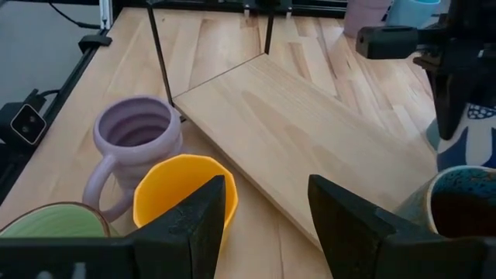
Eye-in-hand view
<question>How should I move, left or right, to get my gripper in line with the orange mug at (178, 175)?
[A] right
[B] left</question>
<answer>B</answer>
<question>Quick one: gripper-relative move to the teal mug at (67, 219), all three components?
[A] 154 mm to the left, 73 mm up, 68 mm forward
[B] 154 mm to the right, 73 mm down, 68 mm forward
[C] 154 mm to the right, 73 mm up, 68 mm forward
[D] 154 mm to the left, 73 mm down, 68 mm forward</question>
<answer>D</answer>
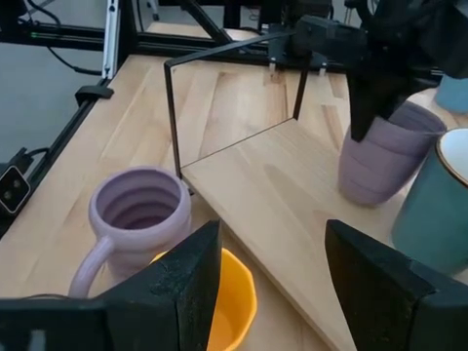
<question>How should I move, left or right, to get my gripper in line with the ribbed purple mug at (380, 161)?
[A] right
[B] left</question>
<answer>A</answer>
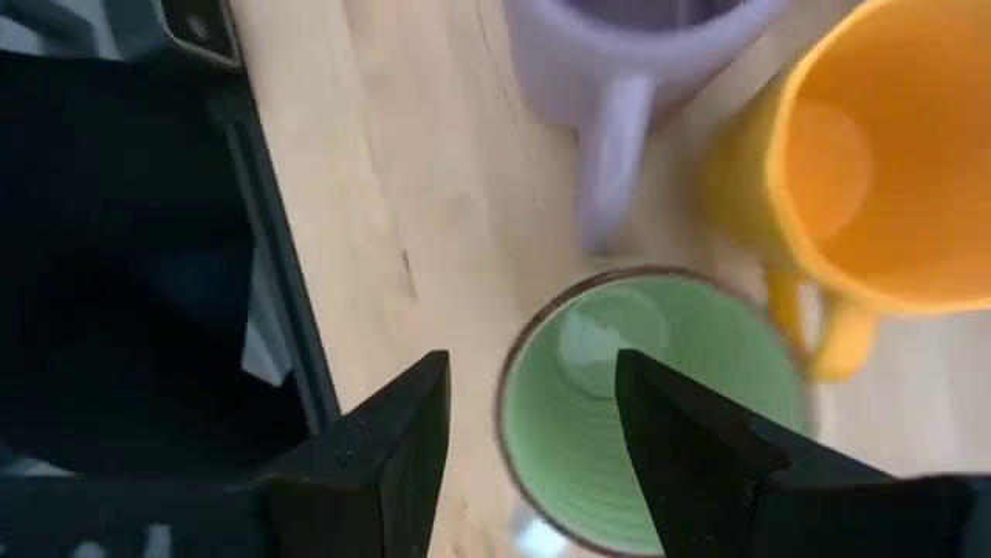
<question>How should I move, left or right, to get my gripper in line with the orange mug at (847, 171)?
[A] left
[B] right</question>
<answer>B</answer>
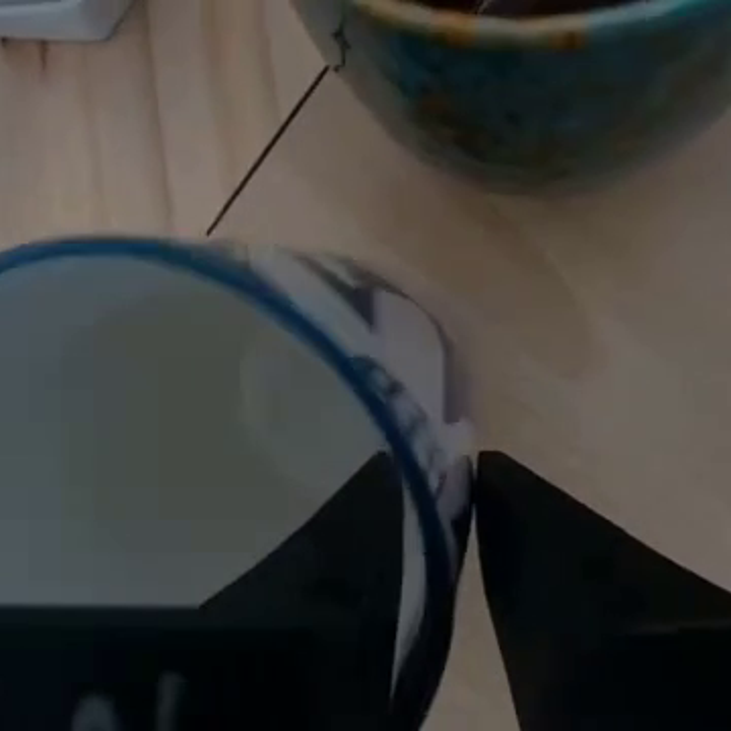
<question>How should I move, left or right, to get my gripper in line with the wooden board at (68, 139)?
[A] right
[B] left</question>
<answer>B</answer>
